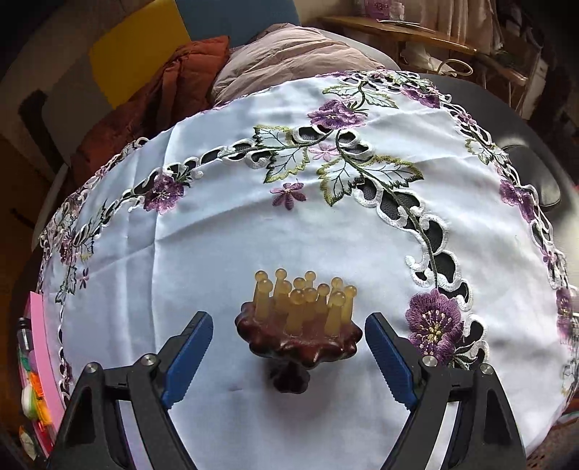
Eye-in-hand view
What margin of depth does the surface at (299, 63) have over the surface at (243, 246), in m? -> about 0.137 m
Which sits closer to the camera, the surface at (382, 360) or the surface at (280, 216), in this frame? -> the surface at (382, 360)
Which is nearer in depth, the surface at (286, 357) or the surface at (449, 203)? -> the surface at (286, 357)
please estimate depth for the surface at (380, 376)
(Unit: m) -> about 0.113 m
